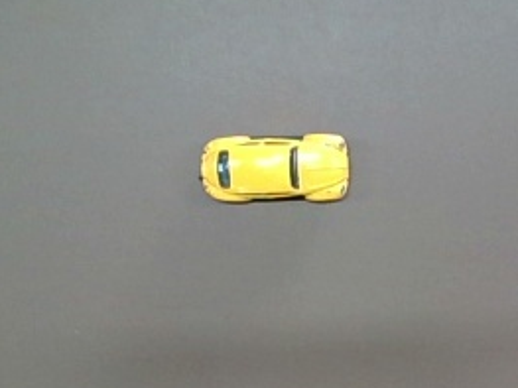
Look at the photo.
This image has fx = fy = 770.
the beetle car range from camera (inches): 20.9
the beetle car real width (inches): 1.7
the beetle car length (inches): 4.1
